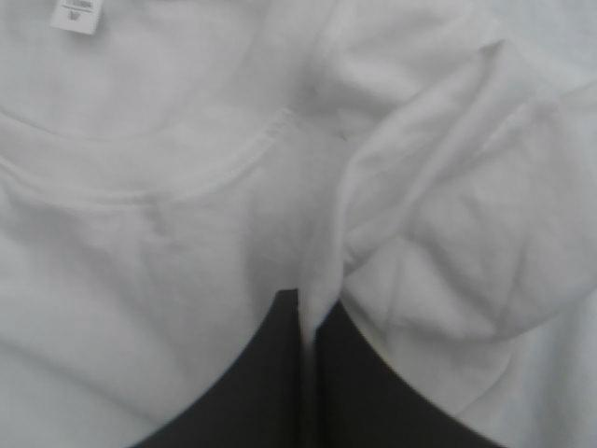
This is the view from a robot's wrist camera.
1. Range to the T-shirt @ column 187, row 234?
15.8 cm
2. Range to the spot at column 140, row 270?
16.4 cm
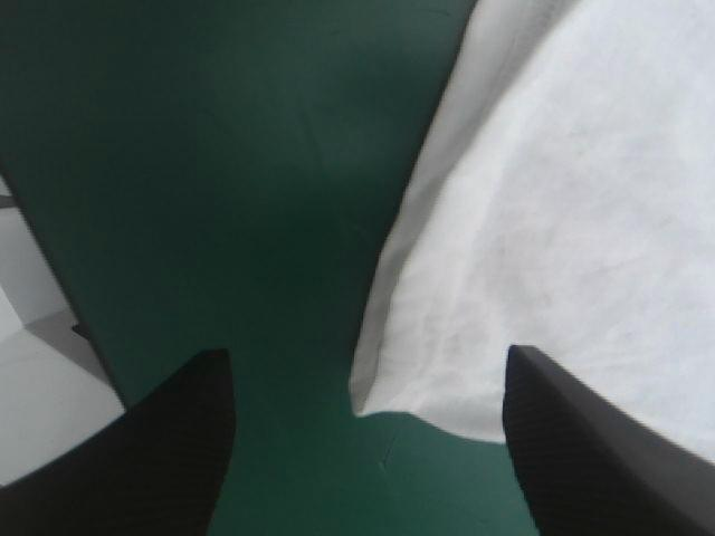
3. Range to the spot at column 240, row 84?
14.0 cm
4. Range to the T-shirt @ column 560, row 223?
14.2 cm
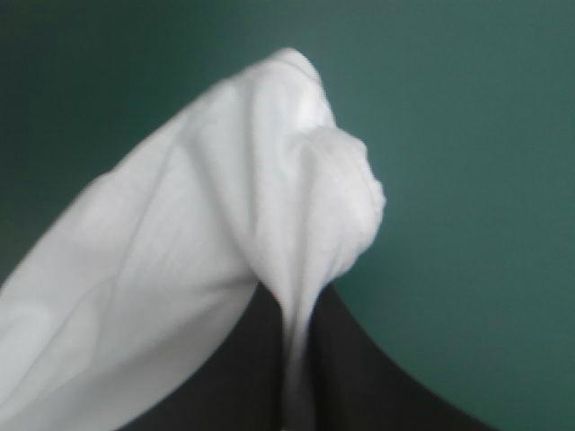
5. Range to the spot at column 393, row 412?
6.3 cm
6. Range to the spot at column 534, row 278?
23.7 cm
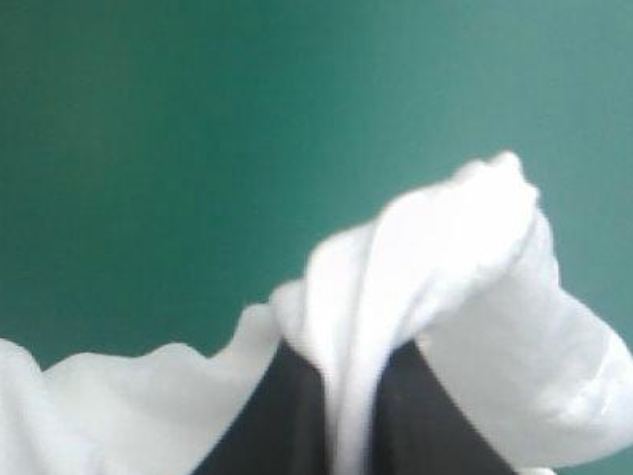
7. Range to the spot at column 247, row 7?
38.9 cm
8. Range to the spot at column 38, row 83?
39.4 cm
